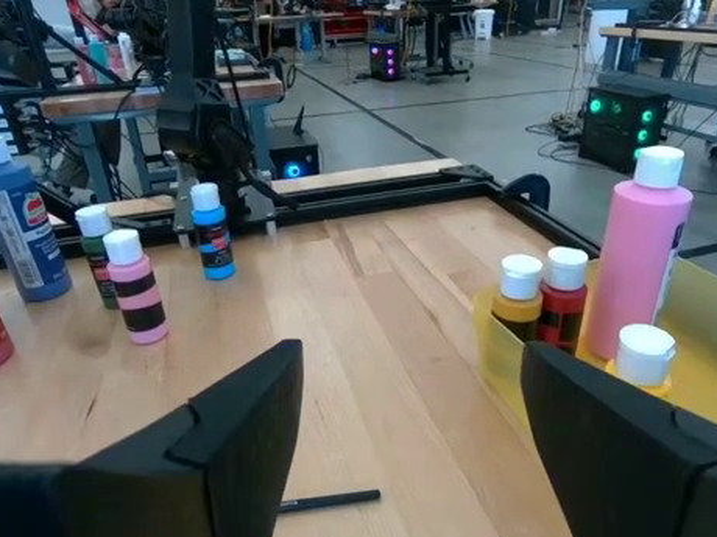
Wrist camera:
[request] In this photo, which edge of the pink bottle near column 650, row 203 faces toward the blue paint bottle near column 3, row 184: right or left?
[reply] left
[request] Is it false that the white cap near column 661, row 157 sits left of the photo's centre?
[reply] yes
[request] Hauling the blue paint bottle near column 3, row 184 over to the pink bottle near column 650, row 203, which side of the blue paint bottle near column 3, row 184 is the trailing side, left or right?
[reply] left
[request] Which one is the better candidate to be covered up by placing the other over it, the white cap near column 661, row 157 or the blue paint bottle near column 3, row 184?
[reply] the white cap
